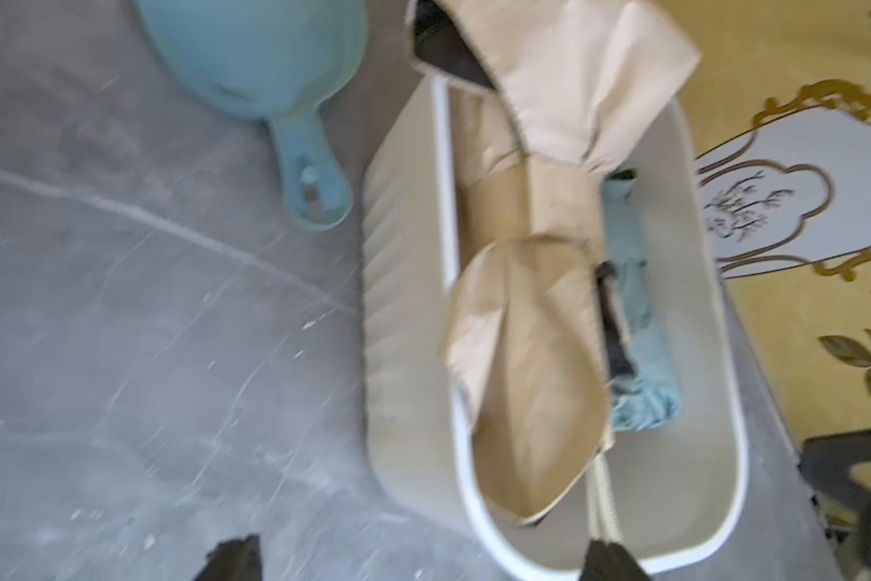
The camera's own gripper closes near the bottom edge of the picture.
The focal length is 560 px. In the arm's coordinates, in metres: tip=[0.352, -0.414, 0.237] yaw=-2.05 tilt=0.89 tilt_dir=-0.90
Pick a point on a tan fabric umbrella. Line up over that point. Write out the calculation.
Tan fabric umbrella: at (568, 63)
Spot straight below the gripper: (211, 496)
Error right in the picture: about 0.100 m
Error up in the picture: about 0.165 m
Picture right, in the arm's axes = (cos(yaw), sin(yaw)) = (cos(-2.05), sin(-2.05)) = (-0.461, -0.887)
Picture up, in the arm's axes = (-sin(yaw), cos(yaw)) = (0.887, -0.461)
Move = error right * picture right + error up * picture up = 0.100 * (-0.461, -0.887) + 0.165 * (0.887, -0.461) = (0.100, -0.165) m
New position = tip + move = (0.352, -0.414) + (0.100, -0.165) = (0.452, -0.579) m
Length of the move = sqrt(0.100^2 + (-0.165)^2) = 0.193 m
Lined up before moving (within 0.02 m)? 0.193 >= 0.02, so no
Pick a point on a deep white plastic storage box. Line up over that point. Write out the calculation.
Deep white plastic storage box: at (680, 464)
Spot straight below the gripper: (211, 496)
Error right in the picture: about 0.211 m
Error up in the picture: about 0.014 m
Picture right, in the arm's axes = (cos(yaw), sin(yaw)) = (cos(-2.05), sin(-2.05)) = (-0.461, -0.887)
Picture up, in the arm's axes = (-sin(yaw), cos(yaw)) = (0.887, -0.461)
Move = error right * picture right + error up * picture up = 0.211 * (-0.461, -0.887) + 0.014 * (0.887, -0.461) = (-0.085, -0.194) m
New position = tip + move = (0.352, -0.414) + (-0.085, -0.194) = (0.267, -0.608) m
Length of the move = sqrt((-0.085)^2 + (-0.194)^2) = 0.212 m
Lined up before moving (within 0.02 m)? 0.212 >= 0.02, so no
